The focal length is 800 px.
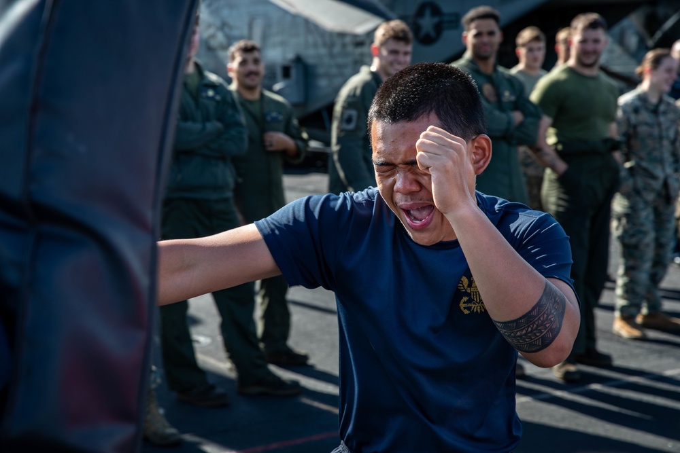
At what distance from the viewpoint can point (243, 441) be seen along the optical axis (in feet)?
13.5

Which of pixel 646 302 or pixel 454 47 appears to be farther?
pixel 454 47

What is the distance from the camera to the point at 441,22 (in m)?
17.3

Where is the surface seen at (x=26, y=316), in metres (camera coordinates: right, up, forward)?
(-0.32, -0.09, 0.81)

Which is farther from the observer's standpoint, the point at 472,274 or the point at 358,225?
the point at 358,225

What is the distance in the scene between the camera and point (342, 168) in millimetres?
4988

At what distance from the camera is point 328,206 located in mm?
2021

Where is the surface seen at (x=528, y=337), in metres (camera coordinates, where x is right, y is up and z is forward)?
(0.40, -0.24, 1.72)

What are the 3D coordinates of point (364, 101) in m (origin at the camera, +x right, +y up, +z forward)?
(0.15, 0.78, 4.97)

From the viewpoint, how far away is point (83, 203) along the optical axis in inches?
33.3

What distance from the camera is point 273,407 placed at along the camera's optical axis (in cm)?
462

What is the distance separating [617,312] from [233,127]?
11.0ft

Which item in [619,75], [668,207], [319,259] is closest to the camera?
[319,259]

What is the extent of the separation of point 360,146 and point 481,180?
2.55ft

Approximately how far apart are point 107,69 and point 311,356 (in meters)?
4.83

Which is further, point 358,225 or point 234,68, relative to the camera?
point 234,68

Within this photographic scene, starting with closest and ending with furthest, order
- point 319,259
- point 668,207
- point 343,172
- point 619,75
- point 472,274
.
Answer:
1. point 472,274
2. point 319,259
3. point 343,172
4. point 668,207
5. point 619,75

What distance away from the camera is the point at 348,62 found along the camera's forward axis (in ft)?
56.9

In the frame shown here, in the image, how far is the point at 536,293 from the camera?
5.55 ft

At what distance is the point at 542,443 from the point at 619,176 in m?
2.13

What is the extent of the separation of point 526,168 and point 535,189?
20 cm

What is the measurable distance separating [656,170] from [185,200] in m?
3.58

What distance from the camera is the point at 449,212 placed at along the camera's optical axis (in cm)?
163
